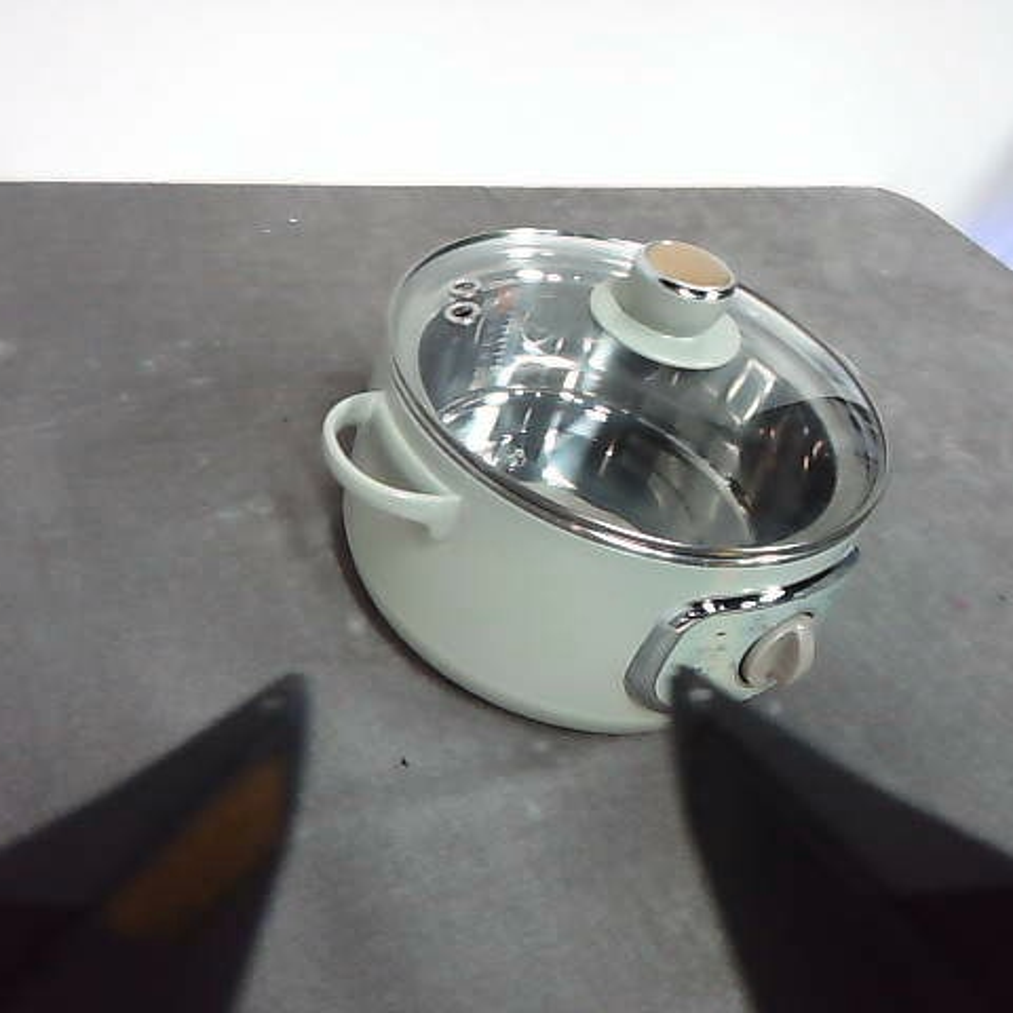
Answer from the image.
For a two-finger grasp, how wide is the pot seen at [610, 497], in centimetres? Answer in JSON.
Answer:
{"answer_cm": 21.1}
